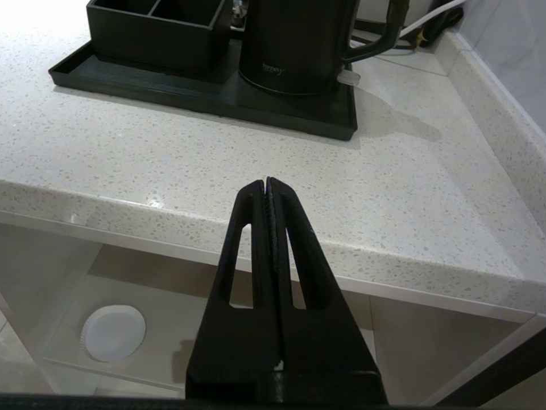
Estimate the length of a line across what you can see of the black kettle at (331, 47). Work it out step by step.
True size ≈ 18.0 cm
Opposite edges: (242, 47), (392, 47)
Size in the image = 392 - 242 = 150 px
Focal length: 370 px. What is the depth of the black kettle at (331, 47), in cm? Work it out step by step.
Distance from the camera = focal length · true size / size in the image = 370 · 18.0 / 150 = 44.4 cm
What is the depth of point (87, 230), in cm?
31.8
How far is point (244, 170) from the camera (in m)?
0.343
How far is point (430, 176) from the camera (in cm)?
37.4
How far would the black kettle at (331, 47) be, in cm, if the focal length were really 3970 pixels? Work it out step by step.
Distance from the camera = focal length · true size / size in the image = 3970 · 18.0 / 150 = 476.4 cm
